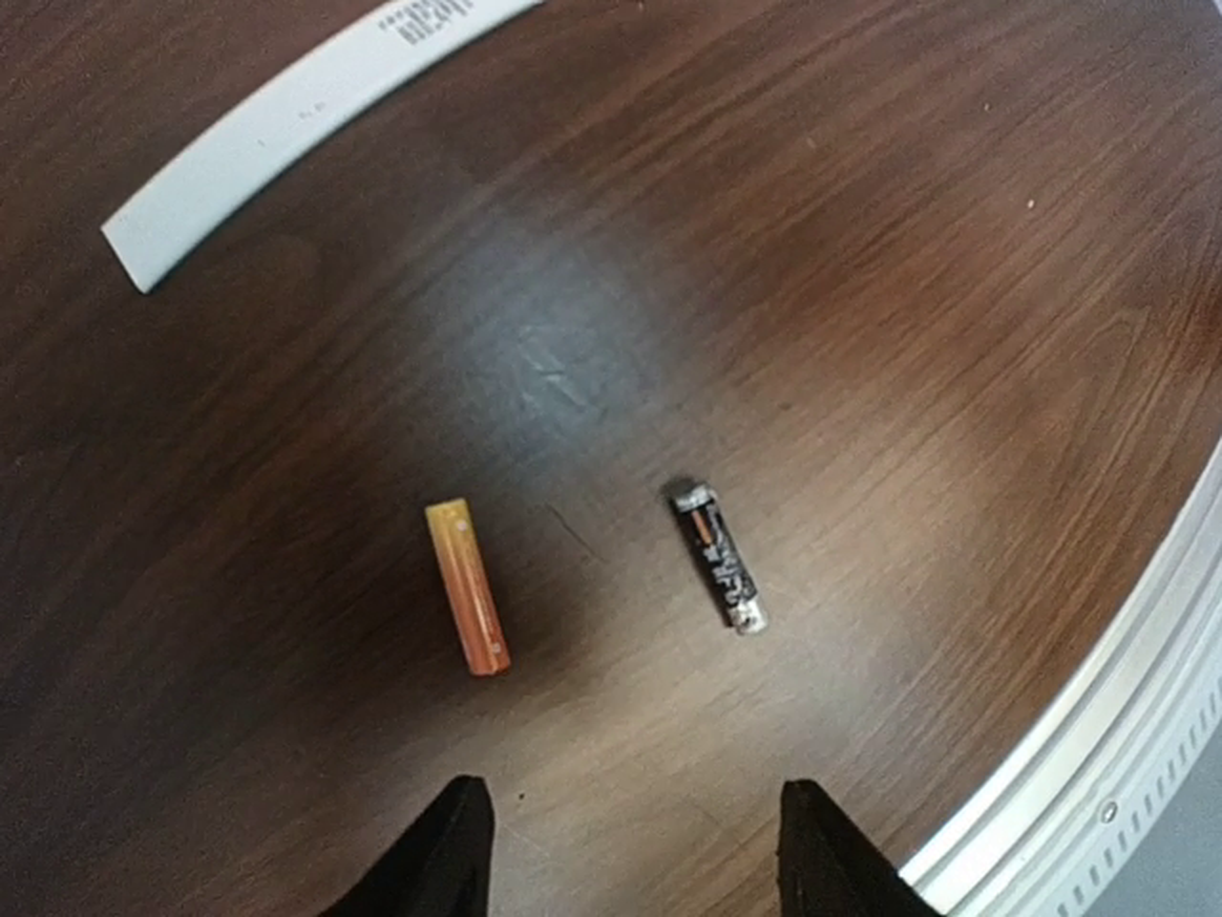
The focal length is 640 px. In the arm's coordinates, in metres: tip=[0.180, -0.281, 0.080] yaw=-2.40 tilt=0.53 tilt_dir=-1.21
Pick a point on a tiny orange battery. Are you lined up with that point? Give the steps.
Tiny orange battery: at (451, 526)
Spot straight below the gripper: (578, 695)
Offset right in the picture ≈ -0.031 m
Offset up in the picture ≈ 0.045 m
Picture right, in the arm's axes = (cos(yaw), sin(yaw)) = (cos(-2.40), sin(-2.40)) = (-0.737, -0.675)
Picture up, in the arm's axes = (-sin(yaw), cos(yaw)) = (0.675, -0.737)
Move = offset right · picture right + offset up · picture up = -0.031 · (-0.737, -0.675) + 0.045 · (0.675, -0.737) = (0.053, -0.012) m
Target = tip + move = (0.180, -0.281) + (0.053, -0.012) = (0.233, -0.293) m
Length of the move = √(0.053² + (-0.012)²) = 0.054 m
Lined up (within 0.02 m)? 0.054 ≥ 0.02, so no
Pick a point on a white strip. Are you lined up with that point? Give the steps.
White strip: at (405, 37)
Spot straight below the gripper: (578, 695)
Offset right in the picture ≈ -0.056 m
Offset up in the picture ≈ 0.186 m
Picture right, in the arm's axes = (cos(yaw), sin(yaw)) = (cos(-2.40), sin(-2.40)) = (-0.737, -0.675)
Picture up, in the arm's axes = (-sin(yaw), cos(yaw)) = (0.675, -0.737)
Move = offset right · picture right + offset up · picture up = -0.056 · (-0.737, -0.675) + 0.186 · (0.675, -0.737) = (0.167, -0.099) m
Target = tip + move = (0.180, -0.281) + (0.167, -0.099) = (0.347, -0.380) m
Length of the move = √(0.167² + (-0.099)²) = 0.194 m
Lined up (within 0.02 m)? 0.194 ≥ 0.02, so no
